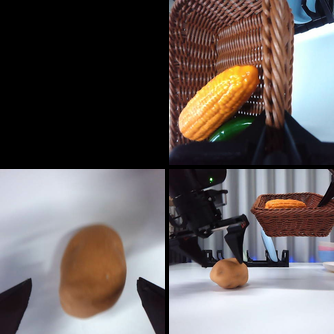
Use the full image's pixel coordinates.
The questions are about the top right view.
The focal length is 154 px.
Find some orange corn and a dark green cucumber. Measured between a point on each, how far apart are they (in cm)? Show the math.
Orange corn: pixel (218, 102), depth ≈ 15.5 cm
Dark green cucumber: pixel (232, 128), depth ≈ 16.2 cm
Gap in the image plane ≈ 2.9 cm
Depth gap = 16.2 - 15.5 = 0.7 cm
Distance = sqrt(gap in the image plane^2 + depth gap^2) = sqrt(2.9^2 + 0.7^2) = 3.0 cm
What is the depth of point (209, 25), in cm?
24.1
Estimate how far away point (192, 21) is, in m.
0.23
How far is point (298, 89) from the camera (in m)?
0.39
